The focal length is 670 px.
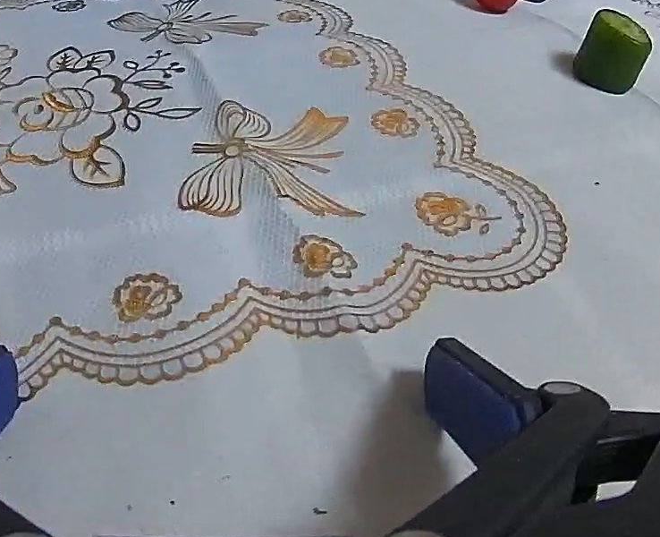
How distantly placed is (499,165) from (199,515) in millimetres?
159

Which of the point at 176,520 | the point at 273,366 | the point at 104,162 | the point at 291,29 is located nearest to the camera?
the point at 176,520

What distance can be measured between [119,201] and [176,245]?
2.8 cm

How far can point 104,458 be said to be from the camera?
5.34 inches

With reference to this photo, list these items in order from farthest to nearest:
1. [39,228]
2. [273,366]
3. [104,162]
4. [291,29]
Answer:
[291,29] > [104,162] > [39,228] > [273,366]

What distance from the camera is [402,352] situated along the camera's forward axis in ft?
0.55

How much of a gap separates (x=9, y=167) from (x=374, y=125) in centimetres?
13.2

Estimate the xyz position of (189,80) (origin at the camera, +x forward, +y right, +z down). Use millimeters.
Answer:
(254, -55, -74)

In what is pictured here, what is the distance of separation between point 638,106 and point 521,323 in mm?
161

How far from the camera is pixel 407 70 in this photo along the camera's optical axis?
10.92 inches

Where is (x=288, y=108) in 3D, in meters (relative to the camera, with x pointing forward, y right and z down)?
(0.245, -0.015, -0.060)

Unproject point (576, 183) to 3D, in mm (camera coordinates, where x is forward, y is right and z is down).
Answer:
(228, 89, -28)

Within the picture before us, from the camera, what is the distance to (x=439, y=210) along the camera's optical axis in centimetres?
21.0

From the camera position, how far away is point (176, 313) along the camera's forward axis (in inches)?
6.64

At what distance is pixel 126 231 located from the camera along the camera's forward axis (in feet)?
0.62

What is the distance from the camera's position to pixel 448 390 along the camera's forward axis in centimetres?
13.0

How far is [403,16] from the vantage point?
1.066ft

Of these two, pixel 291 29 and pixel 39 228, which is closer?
pixel 39 228

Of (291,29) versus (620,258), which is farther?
(291,29)

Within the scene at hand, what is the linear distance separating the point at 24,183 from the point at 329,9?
0.620 ft

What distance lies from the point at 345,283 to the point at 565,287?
0.216ft

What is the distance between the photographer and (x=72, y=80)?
0.818ft

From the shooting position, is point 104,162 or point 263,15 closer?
point 104,162
